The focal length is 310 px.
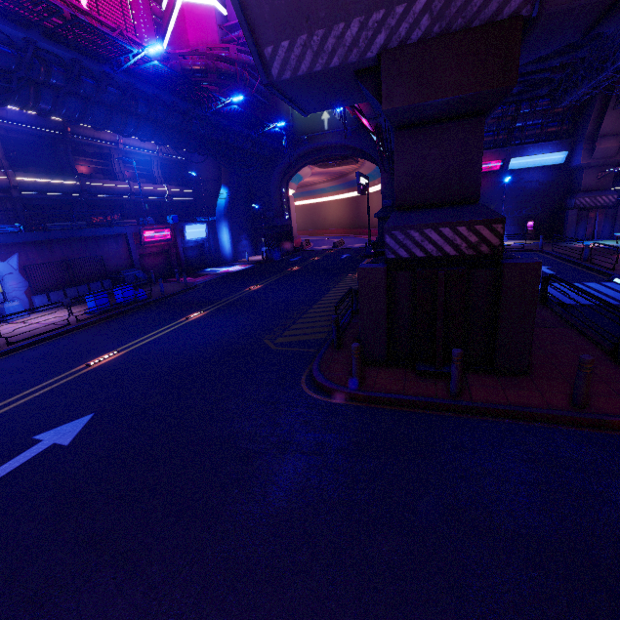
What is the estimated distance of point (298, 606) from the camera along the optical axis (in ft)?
11.6

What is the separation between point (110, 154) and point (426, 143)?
33031 mm

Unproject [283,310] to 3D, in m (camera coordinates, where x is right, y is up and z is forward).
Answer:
(-1.29, -0.06, 15.25)

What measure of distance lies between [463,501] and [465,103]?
7.81m

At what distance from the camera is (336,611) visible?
11.4ft

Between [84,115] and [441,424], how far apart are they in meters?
22.7

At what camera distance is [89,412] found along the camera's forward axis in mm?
7882

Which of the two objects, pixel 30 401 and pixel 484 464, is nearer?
pixel 484 464

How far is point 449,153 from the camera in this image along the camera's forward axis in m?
7.47

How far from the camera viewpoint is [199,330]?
1345 centimetres

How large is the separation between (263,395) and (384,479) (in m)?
3.75

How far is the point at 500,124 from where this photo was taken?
28602mm

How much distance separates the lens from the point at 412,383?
755 centimetres

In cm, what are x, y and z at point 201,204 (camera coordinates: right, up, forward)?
(-1390, 1348, 4000)

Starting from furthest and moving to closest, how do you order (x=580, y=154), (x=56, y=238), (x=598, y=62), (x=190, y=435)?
(x=580, y=154), (x=56, y=238), (x=598, y=62), (x=190, y=435)

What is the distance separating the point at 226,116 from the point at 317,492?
28.2m

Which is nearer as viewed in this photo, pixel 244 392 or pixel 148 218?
pixel 244 392

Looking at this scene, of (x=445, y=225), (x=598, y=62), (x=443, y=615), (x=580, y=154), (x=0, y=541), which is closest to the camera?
(x=443, y=615)

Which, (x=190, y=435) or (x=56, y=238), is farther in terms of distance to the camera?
(x=56, y=238)

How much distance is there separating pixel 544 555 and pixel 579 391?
3.51 meters

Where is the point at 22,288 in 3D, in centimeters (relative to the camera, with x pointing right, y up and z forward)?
(-1702, 126, 1848)

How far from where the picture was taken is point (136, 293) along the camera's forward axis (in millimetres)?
19636

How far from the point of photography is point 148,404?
799 centimetres
